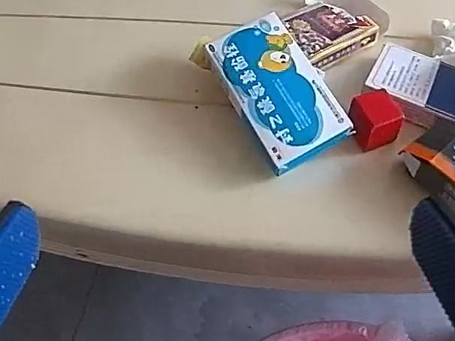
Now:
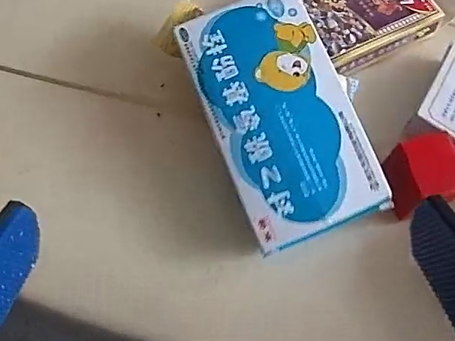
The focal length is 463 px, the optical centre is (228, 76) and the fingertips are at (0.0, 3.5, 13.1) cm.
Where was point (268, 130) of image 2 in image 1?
[270, 94]
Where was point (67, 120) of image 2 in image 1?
[131, 117]
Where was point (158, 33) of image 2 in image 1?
[190, 56]
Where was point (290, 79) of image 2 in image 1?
[280, 65]
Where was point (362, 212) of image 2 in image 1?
[335, 136]
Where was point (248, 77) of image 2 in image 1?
[254, 67]
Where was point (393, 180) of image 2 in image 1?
[353, 118]
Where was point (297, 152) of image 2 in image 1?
[290, 105]
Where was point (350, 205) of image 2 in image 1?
[327, 133]
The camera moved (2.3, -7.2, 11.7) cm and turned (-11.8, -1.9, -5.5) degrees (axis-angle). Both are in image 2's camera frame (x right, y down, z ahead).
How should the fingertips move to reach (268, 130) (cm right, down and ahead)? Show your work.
Match in image 1: (270, 94)
Lens distortion: small
Without the rotation = (270, 94) rotated by (11.8, 1.9, 5.5) degrees = (289, 3)
Shift in y = 3 - 130 = -127 px
Pixels from centre = 3 - 76 = -73 px
Depth = (focal length * move down - pixels from centre * move ahead) / shift = (463 * (-7.2) - (-73) * 11.7) / (-127) = (-3333.6 - (-854.1)) / (-127) = -2479.5 / (-127) = 19.5 cm
Right of the camera = (x - centre x) * depth / focal length = (268 - 228) * 19.5 / 463 = 1.7 cm
Down from the camera = (y - centre y) * depth / focal length = (130 - 76) * 19.5 / 463 = 2.3 cm
Offset = (right, down, depth) - fingertips = (1.7, 2.3, 19.5) - (0.0, 3.5, 13.1) = (1.7, -1.2, 6.4) cm
Between the fingers? no
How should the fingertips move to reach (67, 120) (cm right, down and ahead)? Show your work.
Match in image 1: (131, 117)
Lens distortion: small
Without the rotation = (131, 117) rotated by (11.8, 1.9, 5.5) degrees = (148, 13)
Shift in y = 13 - 120 = -107 px
Pixels from centre = 13 - 76 = -63 px
Depth = (focal length * move down - pixels from centre * move ahead) / shift = (463 * (-7.2) - (-63) * 11.7) / (-107) = (-3333.6 - (-737.1)) / (-107) = -2596.5 / (-107) = 24.3 cm
Right of the camera: about -8.8 cm
Down from the camera: about 2.4 cm
Offset = (right, down, depth) - fingertips = (-8.8, 2.4, 24.3) - (0.0, 3.5, 13.1) = (-8.8, -1.1, 11.2) cm
Between the fingers? no
